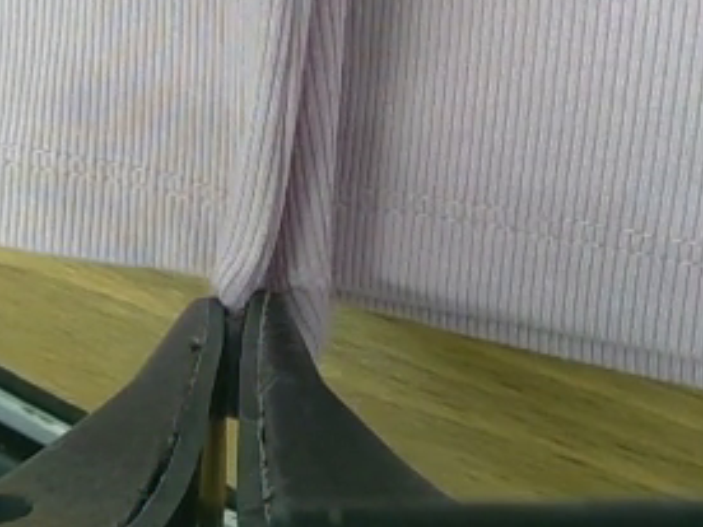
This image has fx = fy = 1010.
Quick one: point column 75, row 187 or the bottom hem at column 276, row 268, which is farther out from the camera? point column 75, row 187
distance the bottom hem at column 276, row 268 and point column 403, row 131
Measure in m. 0.030 m
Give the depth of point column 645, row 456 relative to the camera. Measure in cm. 16.2 cm
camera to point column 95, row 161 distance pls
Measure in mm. 181 mm
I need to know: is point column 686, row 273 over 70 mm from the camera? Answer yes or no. yes
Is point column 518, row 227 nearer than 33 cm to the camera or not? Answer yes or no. yes
